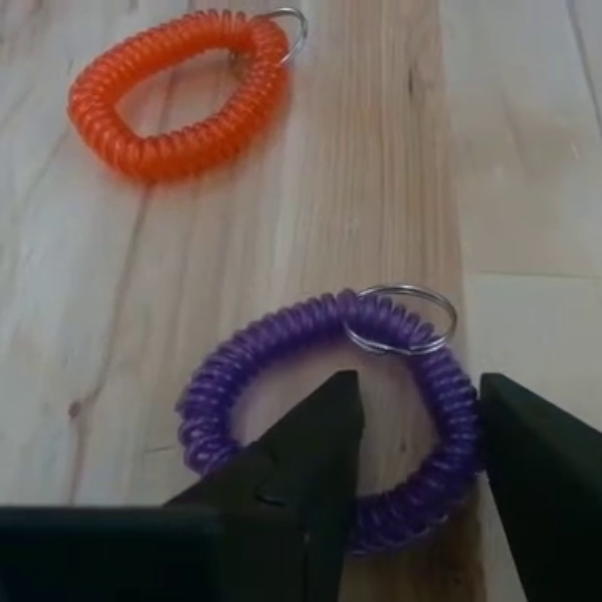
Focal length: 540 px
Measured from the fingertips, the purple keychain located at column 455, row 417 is 0.7 inches away.
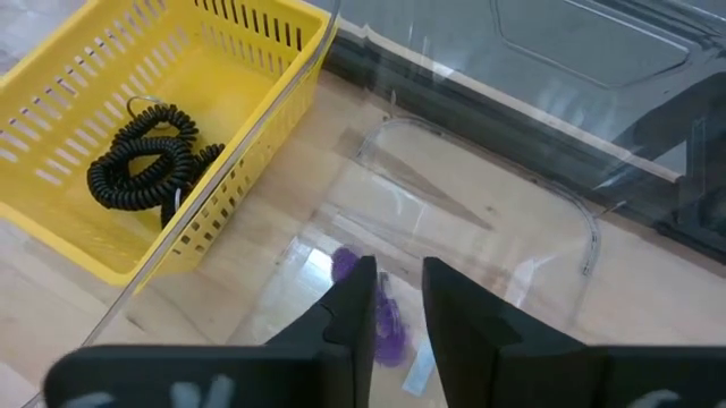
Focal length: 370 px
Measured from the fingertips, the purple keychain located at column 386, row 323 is 3.2 inches away.
